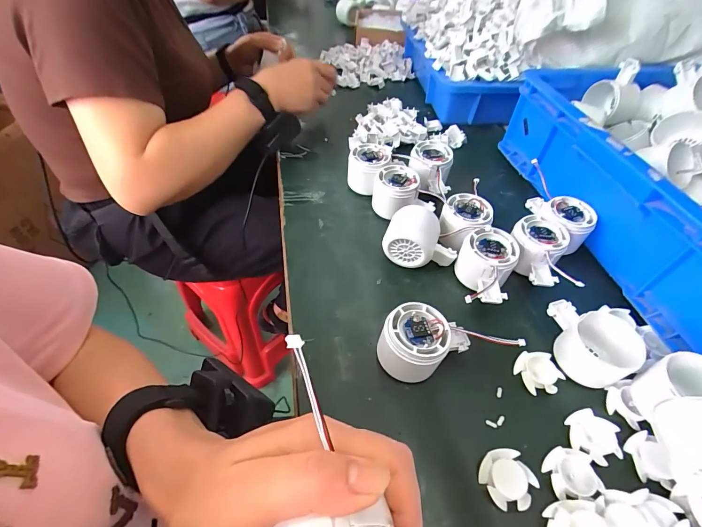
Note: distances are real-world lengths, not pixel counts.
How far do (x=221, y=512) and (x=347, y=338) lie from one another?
22.1cm

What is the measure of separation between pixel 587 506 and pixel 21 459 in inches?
13.31

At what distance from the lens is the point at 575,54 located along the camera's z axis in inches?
21.16

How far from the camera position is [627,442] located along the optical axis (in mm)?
298

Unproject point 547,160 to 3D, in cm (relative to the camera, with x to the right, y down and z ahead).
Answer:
(27.8, -14.6, 49.1)

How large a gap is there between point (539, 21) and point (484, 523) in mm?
633

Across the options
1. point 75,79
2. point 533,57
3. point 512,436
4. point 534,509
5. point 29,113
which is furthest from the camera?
point 533,57

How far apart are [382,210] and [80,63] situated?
37.7 centimetres

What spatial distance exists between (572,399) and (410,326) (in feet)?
0.552

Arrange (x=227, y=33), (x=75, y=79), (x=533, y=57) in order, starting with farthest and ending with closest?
1. (x=227, y=33)
2. (x=533, y=57)
3. (x=75, y=79)

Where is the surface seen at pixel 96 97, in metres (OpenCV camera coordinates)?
(-0.288, -0.189, 0.393)

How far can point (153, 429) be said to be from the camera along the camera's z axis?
7.69 inches

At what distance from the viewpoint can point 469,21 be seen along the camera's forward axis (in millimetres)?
604

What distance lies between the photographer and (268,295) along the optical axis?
89.7cm

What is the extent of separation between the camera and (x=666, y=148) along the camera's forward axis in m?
0.420

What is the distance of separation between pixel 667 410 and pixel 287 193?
1.472 feet

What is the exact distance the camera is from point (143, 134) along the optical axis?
42.1 centimetres

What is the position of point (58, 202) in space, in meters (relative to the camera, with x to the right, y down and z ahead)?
(-0.518, -0.109, 0.613)

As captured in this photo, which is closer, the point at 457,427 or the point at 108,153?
the point at 457,427

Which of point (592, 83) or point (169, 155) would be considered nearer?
point (169, 155)

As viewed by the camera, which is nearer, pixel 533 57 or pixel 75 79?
pixel 75 79

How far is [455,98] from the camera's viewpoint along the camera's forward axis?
1.939 feet

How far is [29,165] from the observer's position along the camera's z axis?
0.948 metres
